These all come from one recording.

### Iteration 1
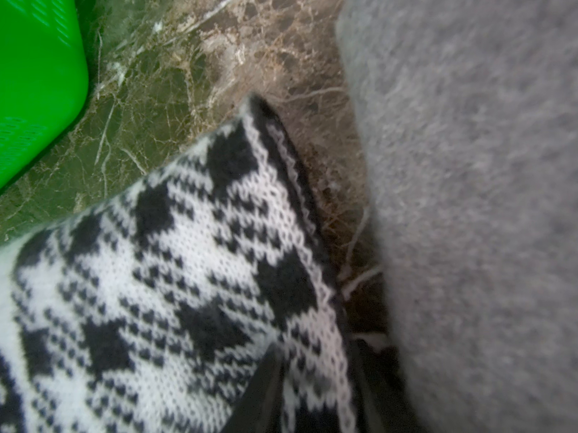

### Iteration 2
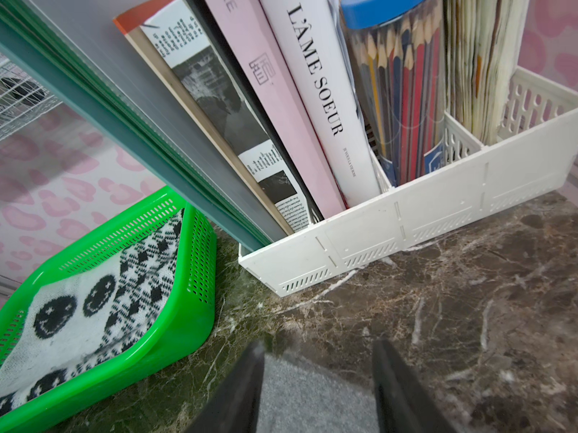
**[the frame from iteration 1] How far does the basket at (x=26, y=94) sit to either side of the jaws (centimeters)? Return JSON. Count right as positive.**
{"right_cm": -18.1}

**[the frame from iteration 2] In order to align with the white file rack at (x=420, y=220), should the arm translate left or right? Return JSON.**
{"value": "right"}

